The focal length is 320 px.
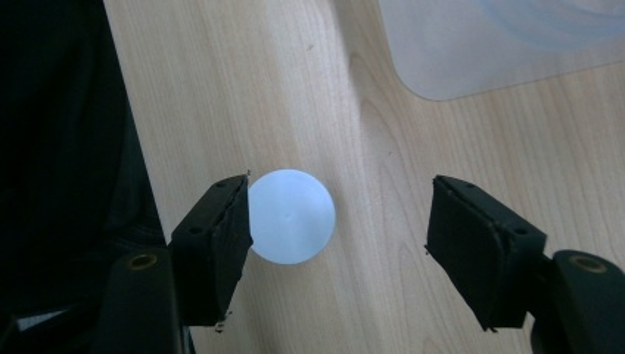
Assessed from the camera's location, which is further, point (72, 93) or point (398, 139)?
point (72, 93)

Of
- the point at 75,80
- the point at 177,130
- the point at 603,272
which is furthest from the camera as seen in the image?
the point at 75,80

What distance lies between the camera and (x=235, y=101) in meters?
0.19

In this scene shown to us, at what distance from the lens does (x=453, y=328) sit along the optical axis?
19.1 centimetres

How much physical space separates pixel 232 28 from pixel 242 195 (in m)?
0.14

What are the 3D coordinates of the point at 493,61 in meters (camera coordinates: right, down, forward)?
(0.110, -0.070, 0.194)

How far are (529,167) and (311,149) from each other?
13.4cm

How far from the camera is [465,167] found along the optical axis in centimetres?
19.3

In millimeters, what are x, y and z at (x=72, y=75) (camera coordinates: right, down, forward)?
(-171, -72, 228)

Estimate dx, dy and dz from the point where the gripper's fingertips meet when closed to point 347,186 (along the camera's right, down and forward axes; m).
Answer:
(0.012, -0.001, 0.077)

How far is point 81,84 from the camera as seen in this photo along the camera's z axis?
9.19 inches

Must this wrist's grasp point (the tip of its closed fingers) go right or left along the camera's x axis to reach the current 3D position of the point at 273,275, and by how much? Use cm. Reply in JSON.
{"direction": "left", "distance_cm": 3.1}

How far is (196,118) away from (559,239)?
0.23 m

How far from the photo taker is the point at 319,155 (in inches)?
7.44

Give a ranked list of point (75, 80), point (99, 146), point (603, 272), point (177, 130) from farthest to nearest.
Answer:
point (99, 146) > point (75, 80) > point (177, 130) > point (603, 272)

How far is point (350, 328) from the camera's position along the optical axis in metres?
0.19

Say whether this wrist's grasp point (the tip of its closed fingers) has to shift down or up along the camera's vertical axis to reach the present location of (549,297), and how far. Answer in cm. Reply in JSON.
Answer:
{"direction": "down", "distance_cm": 1.7}

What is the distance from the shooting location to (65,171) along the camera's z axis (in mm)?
243

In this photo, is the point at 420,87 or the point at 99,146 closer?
the point at 420,87

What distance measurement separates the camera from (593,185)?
7.76 inches

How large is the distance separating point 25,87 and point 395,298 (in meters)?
0.27

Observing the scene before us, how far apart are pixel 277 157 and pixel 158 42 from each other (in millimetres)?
97

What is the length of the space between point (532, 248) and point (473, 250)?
1.3 cm

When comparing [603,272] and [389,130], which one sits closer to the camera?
[603,272]

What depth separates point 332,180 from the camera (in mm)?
189

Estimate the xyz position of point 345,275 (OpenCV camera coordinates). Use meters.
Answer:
(0.020, 0.058, 0.189)

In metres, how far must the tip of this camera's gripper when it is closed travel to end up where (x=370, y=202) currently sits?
0.08
